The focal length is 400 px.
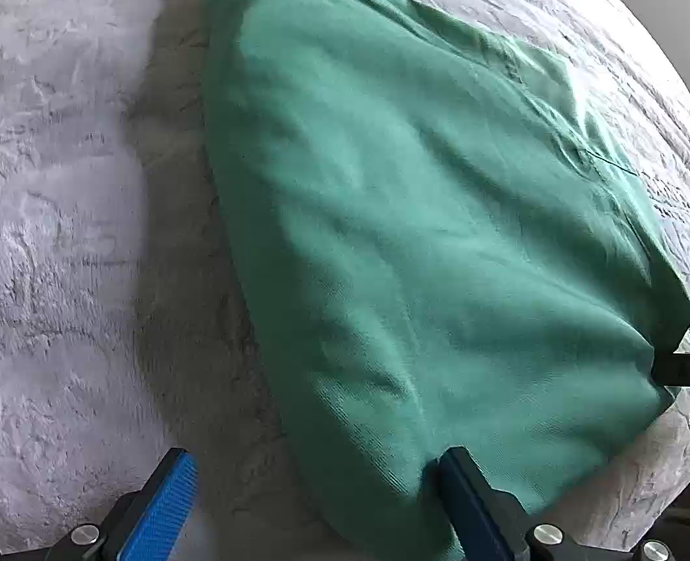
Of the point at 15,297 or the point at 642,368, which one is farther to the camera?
the point at 642,368

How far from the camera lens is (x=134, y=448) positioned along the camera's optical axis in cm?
12.5

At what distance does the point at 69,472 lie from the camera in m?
0.11

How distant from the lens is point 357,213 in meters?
0.13

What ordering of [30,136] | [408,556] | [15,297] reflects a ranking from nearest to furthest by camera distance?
[408,556] → [15,297] → [30,136]

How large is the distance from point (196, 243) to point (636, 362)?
222 mm

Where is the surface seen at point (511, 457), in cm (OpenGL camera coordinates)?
(6.3, -6.2, -12.7)

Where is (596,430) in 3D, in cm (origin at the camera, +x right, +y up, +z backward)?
(11.4, -6.1, -14.3)

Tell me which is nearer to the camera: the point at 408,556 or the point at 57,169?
the point at 408,556

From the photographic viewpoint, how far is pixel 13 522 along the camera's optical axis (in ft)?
0.31

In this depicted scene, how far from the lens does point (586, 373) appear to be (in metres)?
0.15

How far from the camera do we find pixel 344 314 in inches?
4.58

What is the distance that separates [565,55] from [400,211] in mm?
379

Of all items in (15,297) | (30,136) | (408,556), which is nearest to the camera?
(408,556)

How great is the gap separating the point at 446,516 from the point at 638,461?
22.2 centimetres

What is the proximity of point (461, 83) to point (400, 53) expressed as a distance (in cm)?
3.5

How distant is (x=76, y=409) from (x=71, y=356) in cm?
2.1

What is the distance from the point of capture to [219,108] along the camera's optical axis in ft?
0.49

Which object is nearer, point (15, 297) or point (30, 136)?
point (15, 297)

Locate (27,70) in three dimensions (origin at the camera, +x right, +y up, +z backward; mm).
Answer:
(-192, 145, -166)

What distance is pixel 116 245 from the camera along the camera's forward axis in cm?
15.1

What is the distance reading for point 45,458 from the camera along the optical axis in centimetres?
11.0

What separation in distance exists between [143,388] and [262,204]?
8.3 cm
